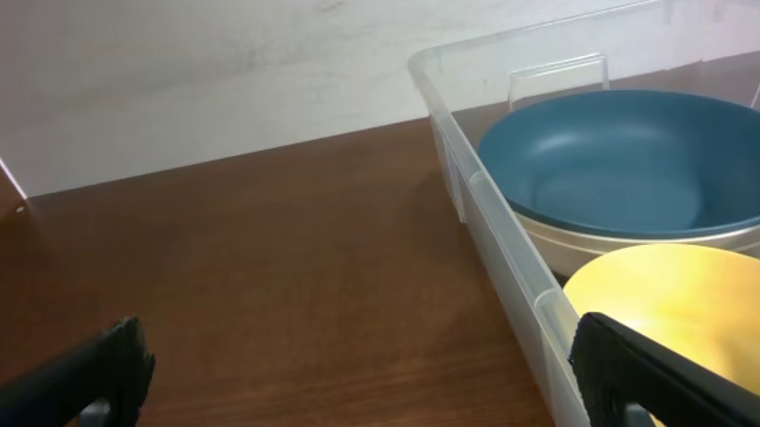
**Fingertips: closer than 18 centimeters to the blue bowl at 633,164? (yes/no)**
no

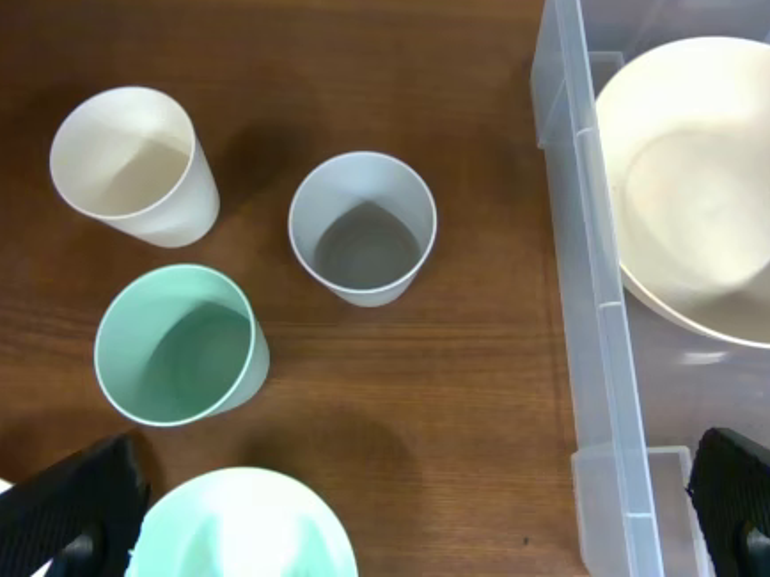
**Fingertips: closer than 10 centimeters to the mint cup at 180,339? (yes/no)**
no

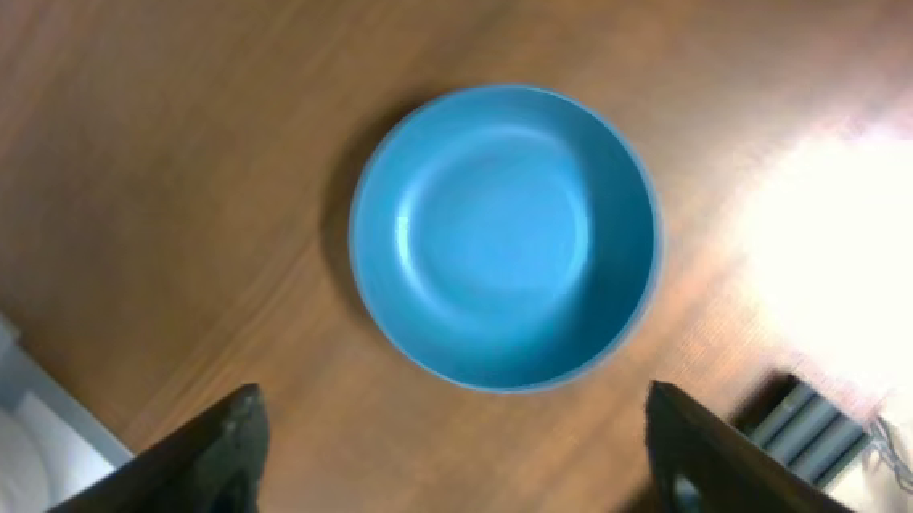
**Fingertips: closer than 10 centimeters to the blue bowl at 505,225? (yes/no)**
no

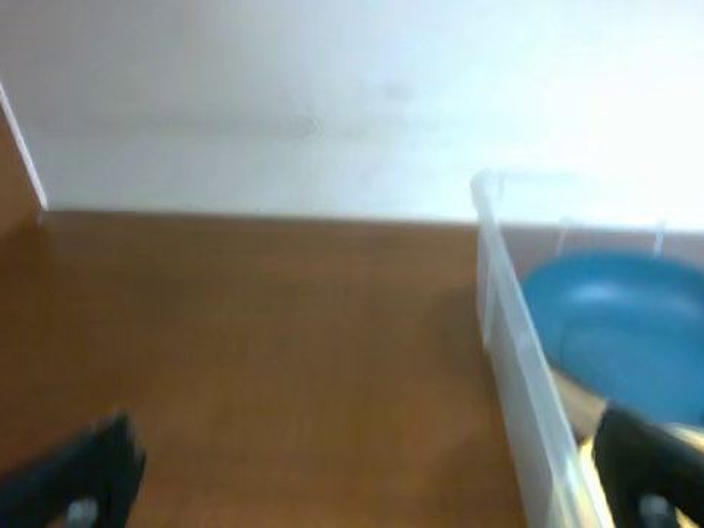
**Fingertips: closer than 30 centimeters to the blue bowl at 666,338? (yes/no)**
no

